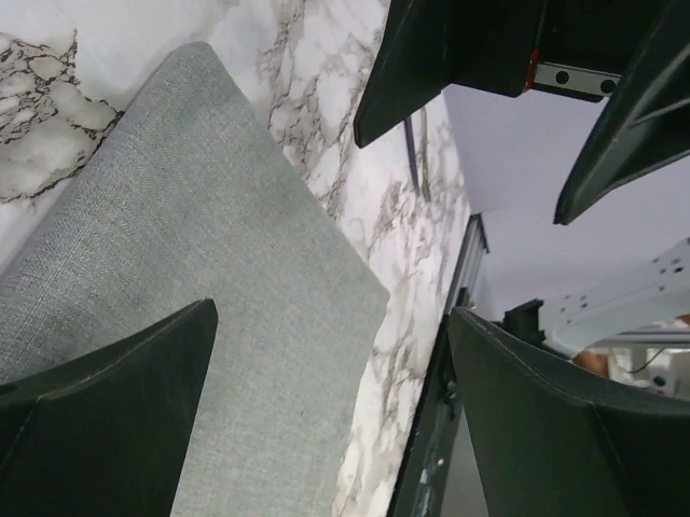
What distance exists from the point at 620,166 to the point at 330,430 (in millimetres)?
259

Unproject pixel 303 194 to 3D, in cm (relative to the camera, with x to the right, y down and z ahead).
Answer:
(-3.2, -5.1, 31.0)

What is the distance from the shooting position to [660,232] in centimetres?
74.2

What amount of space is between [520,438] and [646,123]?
11.8 centimetres

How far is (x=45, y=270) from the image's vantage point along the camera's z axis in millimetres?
155

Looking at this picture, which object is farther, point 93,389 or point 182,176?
point 182,176

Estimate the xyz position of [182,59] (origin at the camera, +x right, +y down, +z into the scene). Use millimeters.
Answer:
(-87, -107, 220)

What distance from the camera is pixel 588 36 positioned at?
7.18 inches

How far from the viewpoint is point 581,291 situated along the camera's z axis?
0.51m

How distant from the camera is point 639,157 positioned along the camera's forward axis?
14.8 centimetres

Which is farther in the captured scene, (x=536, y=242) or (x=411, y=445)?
(x=536, y=242)

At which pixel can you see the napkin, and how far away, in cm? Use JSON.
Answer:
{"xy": [216, 270], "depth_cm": 23.0}

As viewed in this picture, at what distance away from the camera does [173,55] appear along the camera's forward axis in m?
0.21

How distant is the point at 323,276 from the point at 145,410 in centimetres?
22.9

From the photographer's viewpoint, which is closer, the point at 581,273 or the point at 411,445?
the point at 411,445

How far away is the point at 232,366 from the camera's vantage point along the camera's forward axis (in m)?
0.23

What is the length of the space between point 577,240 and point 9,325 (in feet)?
2.82

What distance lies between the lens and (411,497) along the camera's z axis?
17.51 inches
